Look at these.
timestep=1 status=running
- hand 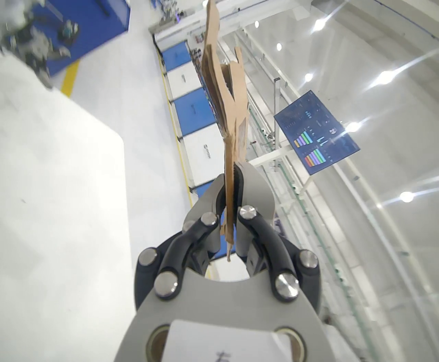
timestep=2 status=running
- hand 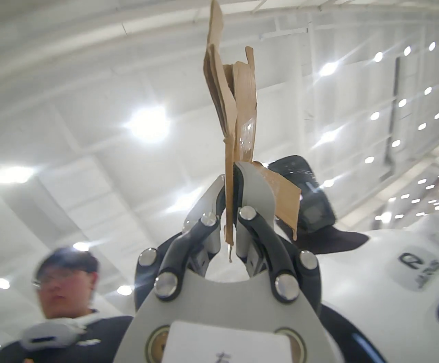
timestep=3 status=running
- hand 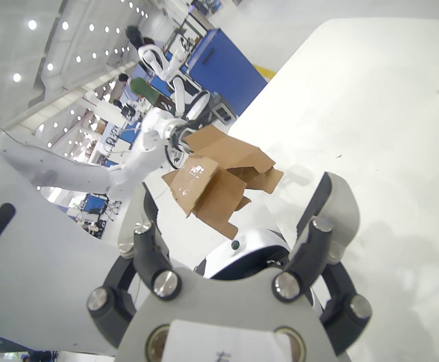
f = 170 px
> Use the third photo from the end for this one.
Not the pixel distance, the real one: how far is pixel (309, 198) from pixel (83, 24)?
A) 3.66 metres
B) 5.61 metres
B
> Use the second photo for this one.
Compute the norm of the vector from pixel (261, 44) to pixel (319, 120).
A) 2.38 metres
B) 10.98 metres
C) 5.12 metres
A
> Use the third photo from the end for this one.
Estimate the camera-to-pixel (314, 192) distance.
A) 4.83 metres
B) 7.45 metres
A
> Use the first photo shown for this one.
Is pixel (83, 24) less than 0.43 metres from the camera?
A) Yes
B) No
B
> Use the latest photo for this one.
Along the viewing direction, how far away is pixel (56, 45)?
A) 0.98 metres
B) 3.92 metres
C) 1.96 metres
B
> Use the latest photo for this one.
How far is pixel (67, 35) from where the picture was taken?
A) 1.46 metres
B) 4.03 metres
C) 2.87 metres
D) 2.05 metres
B
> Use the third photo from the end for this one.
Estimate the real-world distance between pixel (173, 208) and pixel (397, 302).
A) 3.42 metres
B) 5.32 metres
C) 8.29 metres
B
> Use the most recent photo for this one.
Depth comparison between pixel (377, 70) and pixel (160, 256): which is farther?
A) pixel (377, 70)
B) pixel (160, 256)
A
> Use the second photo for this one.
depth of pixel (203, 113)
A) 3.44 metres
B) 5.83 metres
A
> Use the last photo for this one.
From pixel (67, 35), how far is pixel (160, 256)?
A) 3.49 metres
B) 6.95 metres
B
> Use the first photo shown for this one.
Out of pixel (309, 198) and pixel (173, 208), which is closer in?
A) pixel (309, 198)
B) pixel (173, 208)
B
